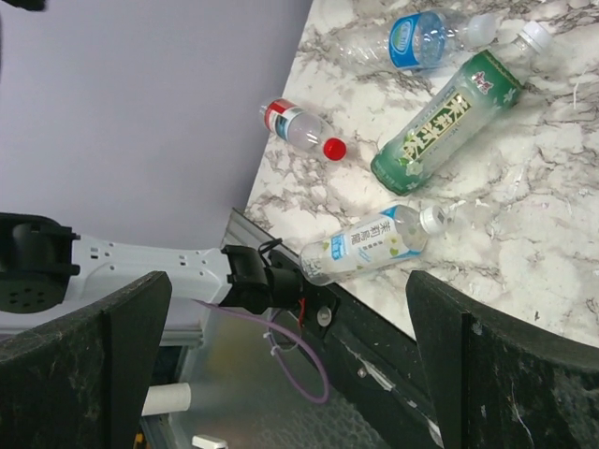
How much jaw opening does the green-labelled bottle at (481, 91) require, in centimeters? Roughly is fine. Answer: 6
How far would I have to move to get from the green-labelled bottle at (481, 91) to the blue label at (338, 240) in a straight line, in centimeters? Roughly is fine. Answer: 24
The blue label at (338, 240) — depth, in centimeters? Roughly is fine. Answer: 52
